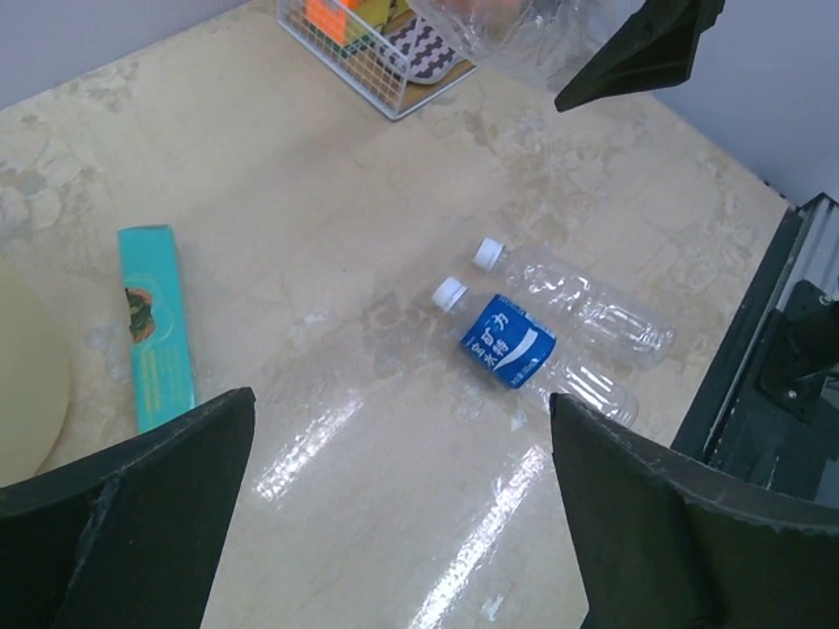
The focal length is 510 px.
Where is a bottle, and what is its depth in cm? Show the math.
Position in the image: (622, 328)
Edges: (478, 248), (665, 354)
Span in pixels = √((665 - 478)² + (354 - 248)²) = 215 px
Physical span ≈ 21.1 cm
Depth = focal length · physical span / span in pixels = 510 · 21.1 / 215 = 50.1 cm
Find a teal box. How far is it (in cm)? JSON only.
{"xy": [161, 367], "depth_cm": 37.5}
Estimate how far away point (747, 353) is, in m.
0.595
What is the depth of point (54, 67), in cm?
49.5
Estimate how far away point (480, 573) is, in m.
0.418
